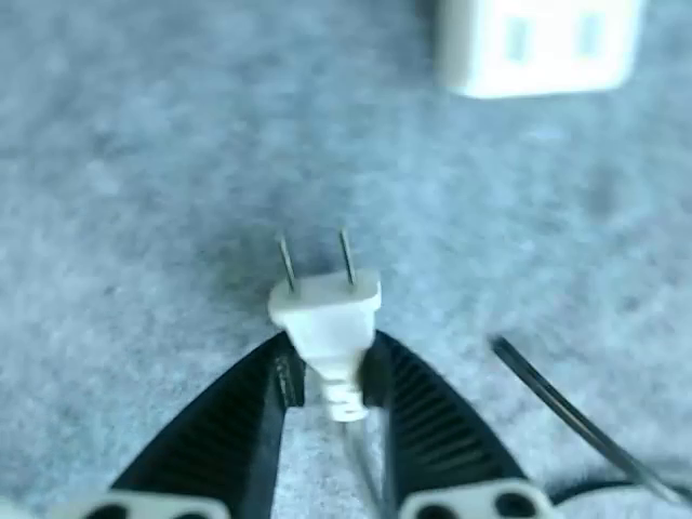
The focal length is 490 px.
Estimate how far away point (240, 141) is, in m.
0.10
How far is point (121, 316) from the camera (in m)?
0.12
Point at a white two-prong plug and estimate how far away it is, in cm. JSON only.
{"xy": [323, 304], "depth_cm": 10.1}
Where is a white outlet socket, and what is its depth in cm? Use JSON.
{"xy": [535, 44], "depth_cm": 8.4}
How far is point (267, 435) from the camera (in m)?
0.09
